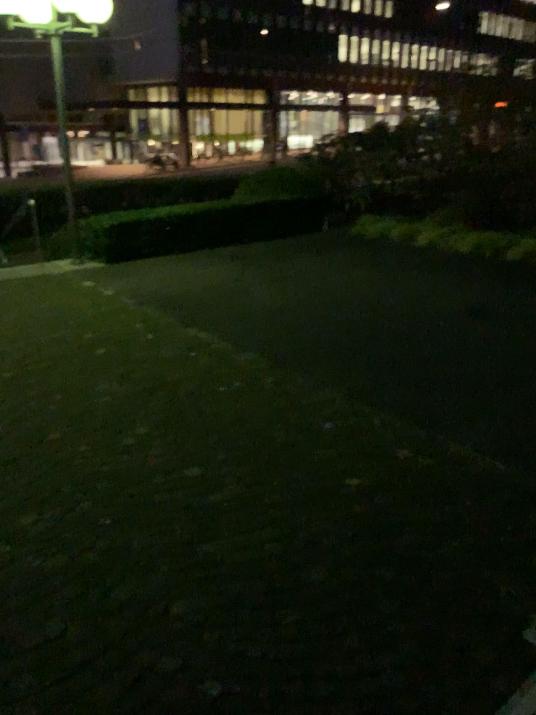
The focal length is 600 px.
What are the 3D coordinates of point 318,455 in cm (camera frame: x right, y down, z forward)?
(32, 66, 374)

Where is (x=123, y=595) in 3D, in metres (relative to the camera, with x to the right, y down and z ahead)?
(-0.63, 1.07, 2.62)

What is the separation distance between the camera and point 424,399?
14.9ft

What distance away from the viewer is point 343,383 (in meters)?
4.84

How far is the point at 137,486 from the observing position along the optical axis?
3408mm

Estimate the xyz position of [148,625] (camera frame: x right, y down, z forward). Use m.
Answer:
(-0.49, 1.13, 2.46)

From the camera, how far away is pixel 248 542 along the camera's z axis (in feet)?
9.66

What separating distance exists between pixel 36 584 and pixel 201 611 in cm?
78

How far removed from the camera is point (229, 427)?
409 centimetres

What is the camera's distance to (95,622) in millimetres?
2488

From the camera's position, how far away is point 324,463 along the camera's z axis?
3.64 m

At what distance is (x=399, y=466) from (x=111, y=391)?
227 centimetres

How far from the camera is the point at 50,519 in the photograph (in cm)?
312

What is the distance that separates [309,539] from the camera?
9.73 ft

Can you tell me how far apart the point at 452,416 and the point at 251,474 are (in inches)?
63.5

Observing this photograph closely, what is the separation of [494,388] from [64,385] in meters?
3.38
